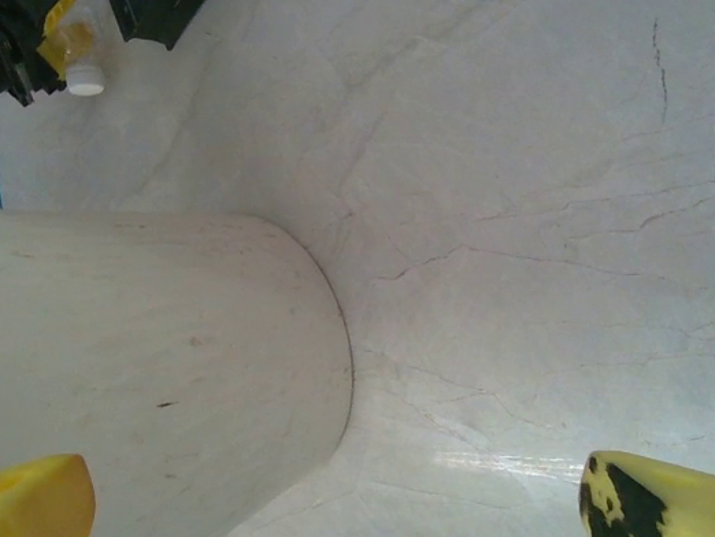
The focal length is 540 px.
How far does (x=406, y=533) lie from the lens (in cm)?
36.1

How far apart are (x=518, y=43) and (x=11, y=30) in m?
0.407

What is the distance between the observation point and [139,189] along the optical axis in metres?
0.512

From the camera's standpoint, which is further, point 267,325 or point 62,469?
point 267,325

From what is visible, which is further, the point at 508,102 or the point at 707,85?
the point at 508,102

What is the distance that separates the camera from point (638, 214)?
0.255 meters

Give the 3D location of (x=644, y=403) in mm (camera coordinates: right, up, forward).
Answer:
(137, -65, 262)

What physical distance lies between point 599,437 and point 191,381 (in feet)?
0.683

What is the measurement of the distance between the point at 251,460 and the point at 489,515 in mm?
145

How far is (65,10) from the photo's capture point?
453 millimetres

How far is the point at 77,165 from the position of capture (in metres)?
0.585

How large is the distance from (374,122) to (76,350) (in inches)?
8.43

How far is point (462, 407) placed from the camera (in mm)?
324

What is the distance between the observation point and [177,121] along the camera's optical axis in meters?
0.461

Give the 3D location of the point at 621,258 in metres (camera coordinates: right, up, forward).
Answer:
(0.124, 0.005, 0.261)

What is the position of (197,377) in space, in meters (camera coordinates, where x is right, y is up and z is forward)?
(-0.081, -0.055, 0.267)

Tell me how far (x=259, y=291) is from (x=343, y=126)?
121mm

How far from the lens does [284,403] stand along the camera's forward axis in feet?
1.040

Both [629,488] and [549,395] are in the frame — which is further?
[549,395]

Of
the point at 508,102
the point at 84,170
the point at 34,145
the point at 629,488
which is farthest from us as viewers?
the point at 34,145

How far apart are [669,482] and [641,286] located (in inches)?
7.86

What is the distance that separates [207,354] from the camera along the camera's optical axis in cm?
27.5

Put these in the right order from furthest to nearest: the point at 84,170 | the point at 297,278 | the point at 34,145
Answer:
the point at 34,145, the point at 84,170, the point at 297,278
